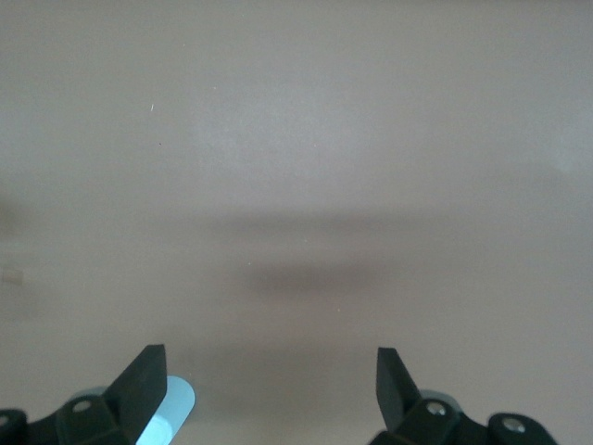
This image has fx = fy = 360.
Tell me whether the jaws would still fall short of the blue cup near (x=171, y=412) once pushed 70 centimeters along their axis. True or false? False.
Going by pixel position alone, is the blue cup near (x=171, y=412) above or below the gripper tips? In the picture, the blue cup near (x=171, y=412) is below the gripper tips.
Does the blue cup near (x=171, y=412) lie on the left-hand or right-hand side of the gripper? The answer is left.
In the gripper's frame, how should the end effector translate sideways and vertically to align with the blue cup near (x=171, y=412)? You'd move 16.3 centimeters to the left and 24.0 centimeters down.
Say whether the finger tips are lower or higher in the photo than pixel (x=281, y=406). In the photo, the finger tips appear higher than pixel (x=281, y=406).
